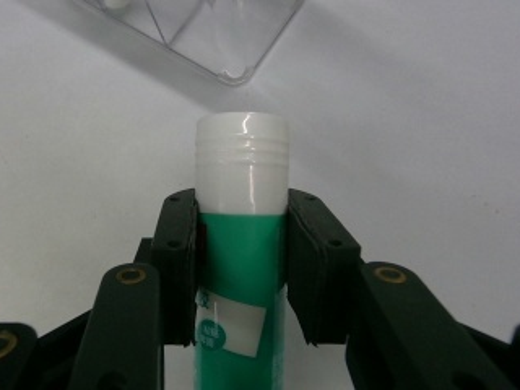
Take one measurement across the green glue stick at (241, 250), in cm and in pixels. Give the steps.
Actual span ≈ 1.8 cm
Edges: (207, 250), (283, 252)
Span in pixels = √((283 − 207)² + (252 − 250)²) = 76 px
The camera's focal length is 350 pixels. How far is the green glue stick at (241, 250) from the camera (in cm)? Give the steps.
Distance = focal length × actual span ÷ span in pixels = 350 × 1.8 ÷ 76 = 8.3 cm
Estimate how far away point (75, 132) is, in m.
0.172
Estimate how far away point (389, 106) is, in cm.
15.1
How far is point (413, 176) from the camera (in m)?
0.145
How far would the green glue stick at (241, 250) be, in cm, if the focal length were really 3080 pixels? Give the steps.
Distance = focal length × actual span ÷ span in pixels = 3080 × 1.8 ÷ 76 = 72.9 cm
